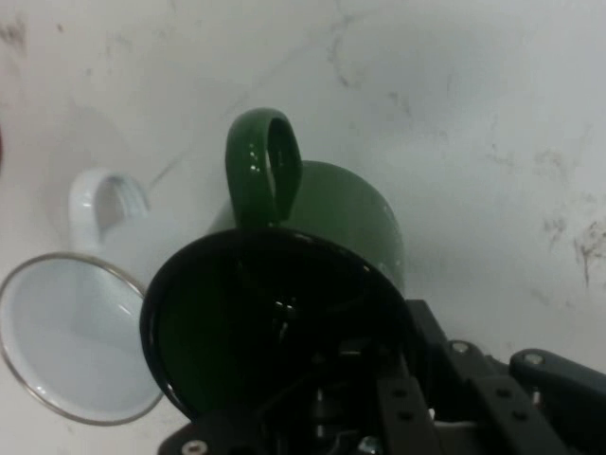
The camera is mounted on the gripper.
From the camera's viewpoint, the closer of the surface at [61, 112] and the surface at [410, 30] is the surface at [410, 30].
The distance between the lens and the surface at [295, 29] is twenty-seven centimetres.
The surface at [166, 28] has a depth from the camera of twenty-eight centimetres.
